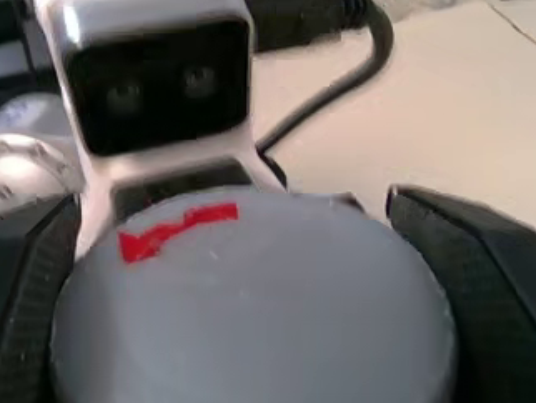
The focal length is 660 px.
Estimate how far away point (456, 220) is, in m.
0.08
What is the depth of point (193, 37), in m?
0.14
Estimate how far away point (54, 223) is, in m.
0.08
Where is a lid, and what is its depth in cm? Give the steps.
Pixel: (253, 345)
Edges: (53, 346), (449, 382)
Span in the image = sqrt((449 - 53)**2 + (382 - 346)**2) = 398 px
Actual span ~ 4.5 cm
Depth = focal length * actual span / span in the image = 660 * 4.5 / 398 = 7.5 cm
